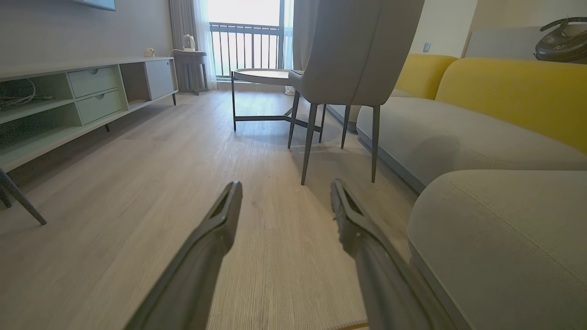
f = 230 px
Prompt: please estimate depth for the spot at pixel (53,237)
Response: 0.73 m.

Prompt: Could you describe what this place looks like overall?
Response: This is a living room with a light wood-look floor, seen from low down between two gripper fingers. A low cabinet runs along the left wall, and a pale sofa with yellow backs is on the right. A chair and a low table stand ahead, with a bright window, curtains and a railing at the far end.

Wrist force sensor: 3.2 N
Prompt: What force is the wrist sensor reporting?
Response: 3.2 N

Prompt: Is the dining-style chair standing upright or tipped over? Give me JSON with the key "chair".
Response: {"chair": "upright"}

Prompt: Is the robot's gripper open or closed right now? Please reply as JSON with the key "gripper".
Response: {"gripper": "open"}

